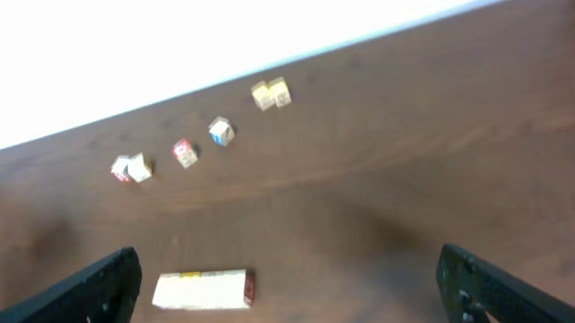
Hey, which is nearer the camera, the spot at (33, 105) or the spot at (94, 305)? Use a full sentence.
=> Of the spot at (33, 105) and the spot at (94, 305), the lower depth value goes to the spot at (94, 305).
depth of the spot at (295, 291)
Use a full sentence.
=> The spot at (295, 291) has a depth from the camera of 35.4 centimeters.
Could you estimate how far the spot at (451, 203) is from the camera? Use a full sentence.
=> The depth of the spot at (451, 203) is 36.9 centimeters.
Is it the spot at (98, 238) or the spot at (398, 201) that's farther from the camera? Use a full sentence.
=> When the spot at (98, 238) and the spot at (398, 201) are compared by camera distance, the farther is the spot at (98, 238).
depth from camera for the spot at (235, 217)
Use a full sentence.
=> The camera is separated from the spot at (235, 217) by 44.6 centimeters.
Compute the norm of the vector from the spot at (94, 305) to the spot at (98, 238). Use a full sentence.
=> The vector from the spot at (94, 305) to the spot at (98, 238) has a length of 51.1 centimeters.
